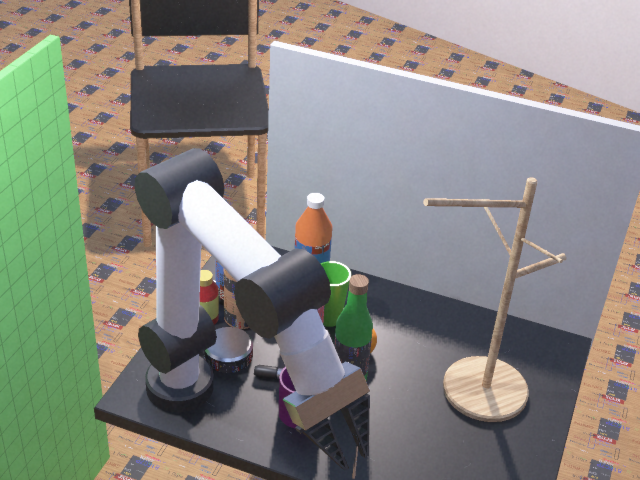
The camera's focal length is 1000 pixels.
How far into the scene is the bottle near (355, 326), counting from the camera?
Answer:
1.59 meters
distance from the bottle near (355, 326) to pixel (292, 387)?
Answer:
0.16 meters
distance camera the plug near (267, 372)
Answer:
1.69 meters
